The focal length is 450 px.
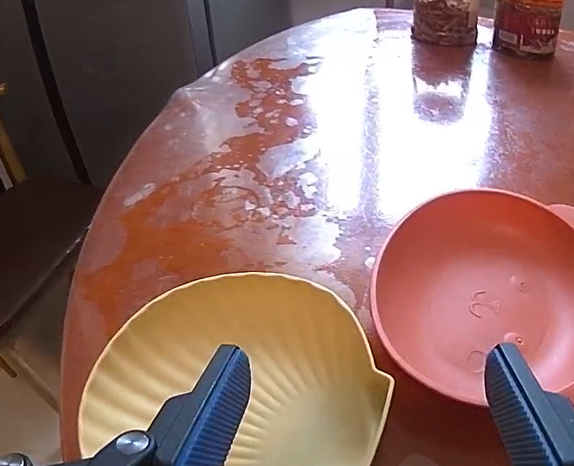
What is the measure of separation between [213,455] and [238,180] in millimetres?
283

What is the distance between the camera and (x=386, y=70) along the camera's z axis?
0.503 metres

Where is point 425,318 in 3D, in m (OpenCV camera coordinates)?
(0.075, 0.047, 0.236)

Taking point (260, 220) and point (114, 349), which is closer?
point (114, 349)

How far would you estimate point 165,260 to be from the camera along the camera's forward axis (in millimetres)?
298

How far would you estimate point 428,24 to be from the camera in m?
0.558

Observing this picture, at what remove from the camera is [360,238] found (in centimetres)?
29.3

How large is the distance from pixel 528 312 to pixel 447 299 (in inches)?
1.90

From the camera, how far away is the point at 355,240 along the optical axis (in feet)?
0.957

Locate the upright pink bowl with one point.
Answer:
[486,287]

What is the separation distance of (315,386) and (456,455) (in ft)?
0.246

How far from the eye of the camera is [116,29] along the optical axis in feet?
2.918

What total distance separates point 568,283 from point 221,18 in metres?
0.955

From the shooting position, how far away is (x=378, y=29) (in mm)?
638

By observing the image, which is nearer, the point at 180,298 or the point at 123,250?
the point at 180,298

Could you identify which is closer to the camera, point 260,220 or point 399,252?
point 399,252

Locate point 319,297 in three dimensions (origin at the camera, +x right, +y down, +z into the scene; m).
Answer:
(0.016, 0.033, 0.228)

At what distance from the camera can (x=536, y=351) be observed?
20.6cm
